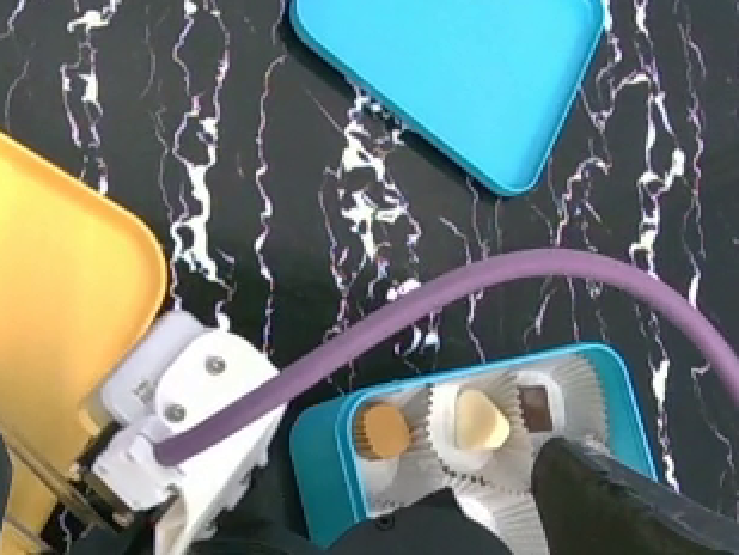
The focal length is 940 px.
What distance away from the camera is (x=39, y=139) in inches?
17.74

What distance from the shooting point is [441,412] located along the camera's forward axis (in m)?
0.496

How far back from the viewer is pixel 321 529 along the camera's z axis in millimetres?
453

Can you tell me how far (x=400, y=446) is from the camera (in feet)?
1.590

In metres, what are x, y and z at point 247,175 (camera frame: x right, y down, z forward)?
(-0.066, -0.054, 0.504)

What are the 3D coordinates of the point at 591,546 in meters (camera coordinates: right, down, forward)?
(0.030, 0.037, 0.128)

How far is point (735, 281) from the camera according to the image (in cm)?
67.7

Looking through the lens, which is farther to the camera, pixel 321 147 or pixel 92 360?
pixel 321 147

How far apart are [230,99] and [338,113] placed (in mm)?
66

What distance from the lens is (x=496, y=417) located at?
0.511 m

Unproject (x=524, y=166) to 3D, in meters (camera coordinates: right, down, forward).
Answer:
(0.096, -0.069, 0.600)

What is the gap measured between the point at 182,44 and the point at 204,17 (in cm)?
2.2

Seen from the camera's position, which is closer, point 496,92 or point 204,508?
point 204,508

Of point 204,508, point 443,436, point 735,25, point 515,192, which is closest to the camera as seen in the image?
point 204,508

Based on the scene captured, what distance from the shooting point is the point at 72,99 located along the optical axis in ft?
1.526

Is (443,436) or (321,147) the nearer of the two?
(443,436)

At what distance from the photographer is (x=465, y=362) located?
0.543 meters

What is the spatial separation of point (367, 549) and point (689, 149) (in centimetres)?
53.1

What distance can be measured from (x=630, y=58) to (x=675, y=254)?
5.63 inches

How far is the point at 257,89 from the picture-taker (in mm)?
521

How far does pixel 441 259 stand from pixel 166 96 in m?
0.182

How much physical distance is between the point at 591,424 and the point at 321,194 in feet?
0.662

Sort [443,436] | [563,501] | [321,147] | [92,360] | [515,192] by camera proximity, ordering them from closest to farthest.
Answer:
[563,501]
[92,360]
[443,436]
[321,147]
[515,192]
